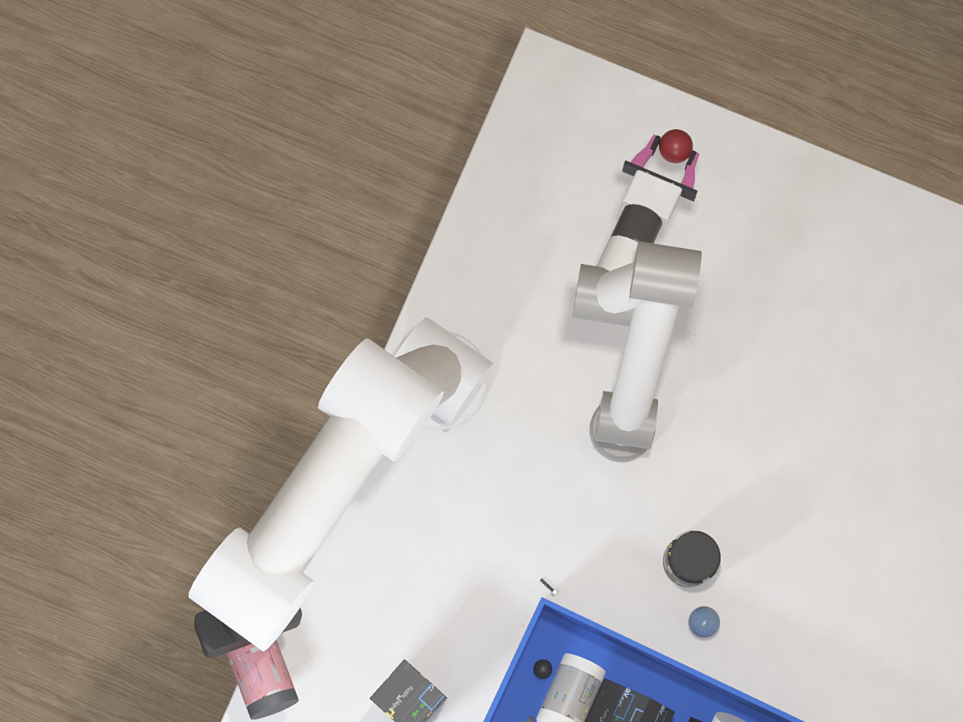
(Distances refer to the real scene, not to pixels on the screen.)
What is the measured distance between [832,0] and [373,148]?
0.88m

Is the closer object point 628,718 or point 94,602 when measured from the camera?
point 628,718

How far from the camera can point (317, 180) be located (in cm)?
380.8

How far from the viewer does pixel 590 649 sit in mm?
2877

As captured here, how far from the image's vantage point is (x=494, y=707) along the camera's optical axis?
9.015 ft

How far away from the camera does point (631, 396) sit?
2.70 meters

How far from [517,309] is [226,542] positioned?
0.65m

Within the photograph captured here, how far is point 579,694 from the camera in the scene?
8.971 ft

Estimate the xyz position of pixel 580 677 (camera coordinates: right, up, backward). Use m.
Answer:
(0.127, -0.406, -2.739)

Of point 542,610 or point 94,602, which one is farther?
point 94,602

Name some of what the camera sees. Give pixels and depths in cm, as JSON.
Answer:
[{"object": "jar", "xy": [692, 558], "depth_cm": 279.9}]

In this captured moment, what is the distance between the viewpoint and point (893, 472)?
2.92 meters

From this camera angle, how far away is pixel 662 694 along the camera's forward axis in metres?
2.87

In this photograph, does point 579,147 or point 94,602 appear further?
point 94,602

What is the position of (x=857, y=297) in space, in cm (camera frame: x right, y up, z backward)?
(52.2, 8.9, -296.2)

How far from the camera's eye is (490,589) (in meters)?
2.89

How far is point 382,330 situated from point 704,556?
1115 millimetres

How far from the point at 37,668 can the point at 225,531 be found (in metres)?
0.40
